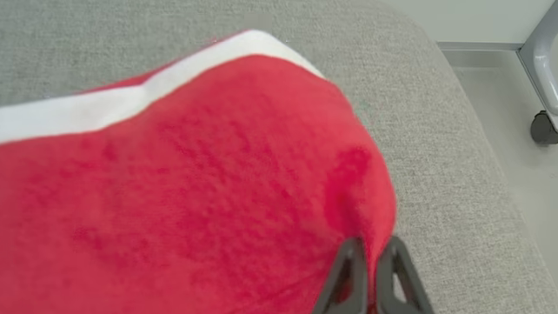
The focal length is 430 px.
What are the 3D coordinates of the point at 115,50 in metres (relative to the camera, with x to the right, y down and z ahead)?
(-0.080, -0.052, 0.239)

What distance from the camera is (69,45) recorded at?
0.24 metres

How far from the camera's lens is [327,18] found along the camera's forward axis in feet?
0.97

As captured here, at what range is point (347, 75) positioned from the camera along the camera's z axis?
0.859ft

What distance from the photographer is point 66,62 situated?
23.0 cm

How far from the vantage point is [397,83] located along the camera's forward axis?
0.27 metres

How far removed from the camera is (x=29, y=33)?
0.779ft

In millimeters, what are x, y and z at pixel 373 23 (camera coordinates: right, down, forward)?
(66, -93, 306)

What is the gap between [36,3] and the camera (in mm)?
251

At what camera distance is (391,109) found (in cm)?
25.4

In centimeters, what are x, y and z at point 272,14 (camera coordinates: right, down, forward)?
(-0.2, -8.7, 28.2)

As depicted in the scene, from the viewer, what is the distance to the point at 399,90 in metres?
0.27

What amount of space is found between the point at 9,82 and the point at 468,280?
9.11 inches
